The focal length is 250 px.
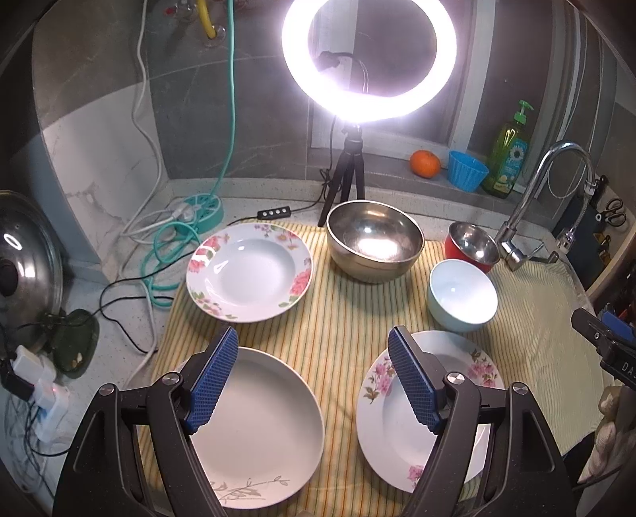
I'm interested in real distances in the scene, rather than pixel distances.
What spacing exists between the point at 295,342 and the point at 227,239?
19.2cm

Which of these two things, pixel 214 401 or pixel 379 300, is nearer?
pixel 214 401

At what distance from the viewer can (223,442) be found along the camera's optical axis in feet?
0.643

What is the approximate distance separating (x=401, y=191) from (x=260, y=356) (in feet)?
1.513

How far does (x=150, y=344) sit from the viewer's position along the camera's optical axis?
0.292 meters

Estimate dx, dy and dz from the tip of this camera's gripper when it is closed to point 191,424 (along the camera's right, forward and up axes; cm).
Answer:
(-3.9, -7.2, -1.6)

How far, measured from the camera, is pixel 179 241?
0.441m

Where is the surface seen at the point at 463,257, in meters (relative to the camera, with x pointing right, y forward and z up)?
(0.239, 0.340, 0.011)

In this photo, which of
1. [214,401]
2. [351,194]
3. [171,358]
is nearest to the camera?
[214,401]

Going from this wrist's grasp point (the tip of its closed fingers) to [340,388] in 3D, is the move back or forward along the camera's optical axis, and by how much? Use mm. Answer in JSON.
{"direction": "forward", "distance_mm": 120}

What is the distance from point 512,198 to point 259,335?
0.738 metres

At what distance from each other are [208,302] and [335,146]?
0.483 m

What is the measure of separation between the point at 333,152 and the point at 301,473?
0.616m

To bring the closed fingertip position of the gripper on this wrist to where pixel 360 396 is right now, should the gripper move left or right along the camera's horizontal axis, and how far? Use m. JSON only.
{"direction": "right", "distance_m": 0.049}

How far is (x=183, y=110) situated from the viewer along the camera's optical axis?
0.399 m

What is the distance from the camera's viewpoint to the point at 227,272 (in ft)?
1.144

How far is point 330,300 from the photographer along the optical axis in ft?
1.085

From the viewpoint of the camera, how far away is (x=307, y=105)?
1.309 feet

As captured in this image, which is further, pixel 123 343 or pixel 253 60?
pixel 253 60

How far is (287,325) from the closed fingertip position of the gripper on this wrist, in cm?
17.9

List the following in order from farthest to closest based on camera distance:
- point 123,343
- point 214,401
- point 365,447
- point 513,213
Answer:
1. point 513,213
2. point 123,343
3. point 365,447
4. point 214,401

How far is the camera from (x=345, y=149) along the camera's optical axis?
0.387 meters

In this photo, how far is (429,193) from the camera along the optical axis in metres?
0.514

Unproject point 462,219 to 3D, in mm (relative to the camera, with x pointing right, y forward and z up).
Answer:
(382, 541, 114)

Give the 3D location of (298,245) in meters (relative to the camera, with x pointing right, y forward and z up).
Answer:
(-0.022, 0.359, 0.027)

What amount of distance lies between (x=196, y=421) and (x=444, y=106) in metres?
0.723

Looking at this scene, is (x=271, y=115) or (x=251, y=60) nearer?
(x=251, y=60)
